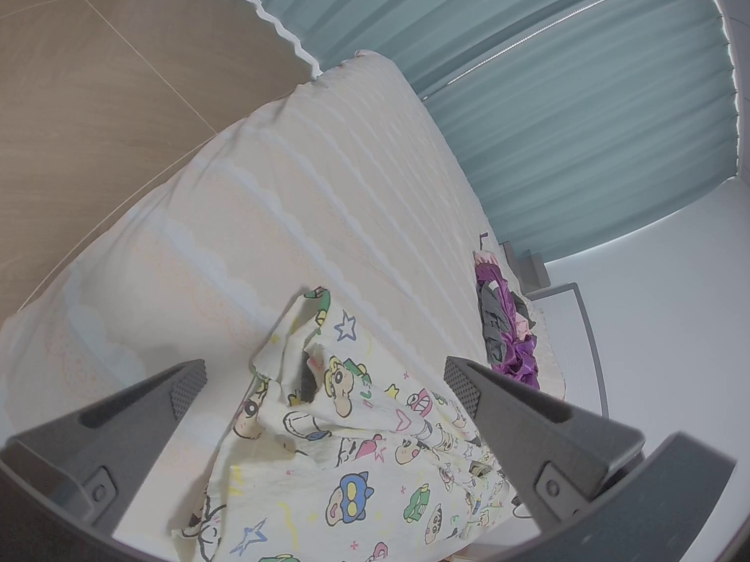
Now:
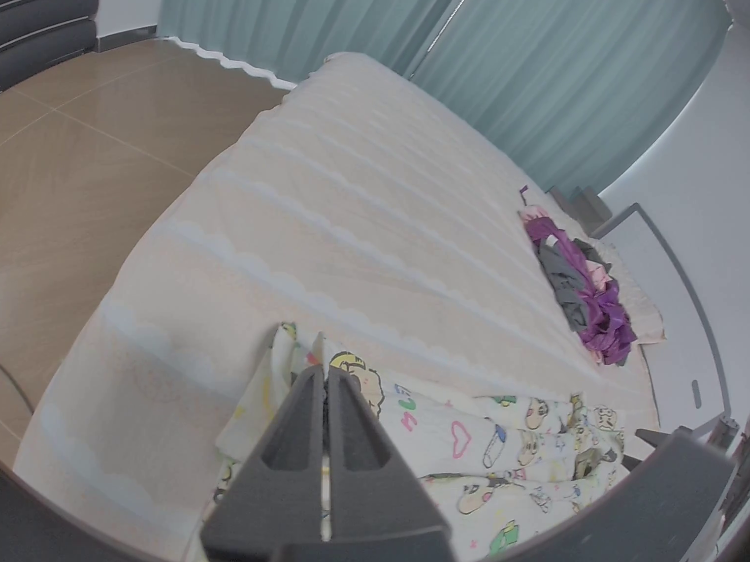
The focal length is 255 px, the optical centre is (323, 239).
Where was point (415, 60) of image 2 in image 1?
[434, 86]
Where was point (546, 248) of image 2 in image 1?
[487, 290]
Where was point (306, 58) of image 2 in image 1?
[336, 41]
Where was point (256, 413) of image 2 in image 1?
[288, 342]
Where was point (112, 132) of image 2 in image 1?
[130, 39]
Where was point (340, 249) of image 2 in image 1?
[351, 234]
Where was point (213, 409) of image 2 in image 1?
[252, 333]
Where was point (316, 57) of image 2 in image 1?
[347, 44]
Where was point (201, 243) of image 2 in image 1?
[256, 193]
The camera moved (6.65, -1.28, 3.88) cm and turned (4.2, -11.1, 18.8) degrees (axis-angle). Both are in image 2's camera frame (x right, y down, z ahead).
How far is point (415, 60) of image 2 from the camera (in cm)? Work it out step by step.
Match in image 1: (434, 86)
Lens distortion: too large to triangulate
Depth: about 113.3 cm
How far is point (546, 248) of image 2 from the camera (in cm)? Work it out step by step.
Match in image 1: (487, 290)
Lens distortion: too large to triangulate
Depth: about 43.6 cm
